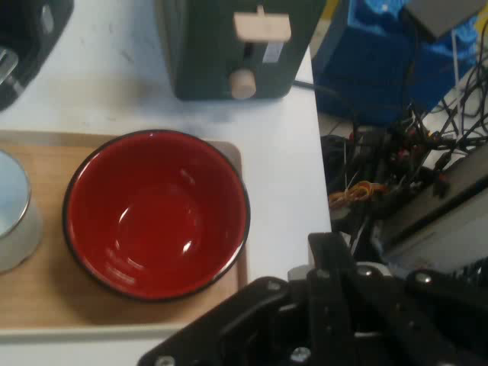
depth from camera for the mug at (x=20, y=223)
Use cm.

Depth: 34.8 cm.

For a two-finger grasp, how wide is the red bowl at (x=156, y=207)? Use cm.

Just about 15.5 cm.

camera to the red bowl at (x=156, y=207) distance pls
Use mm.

Maybe 448 mm.

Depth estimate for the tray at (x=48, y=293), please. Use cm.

Depth: 40.2 cm.

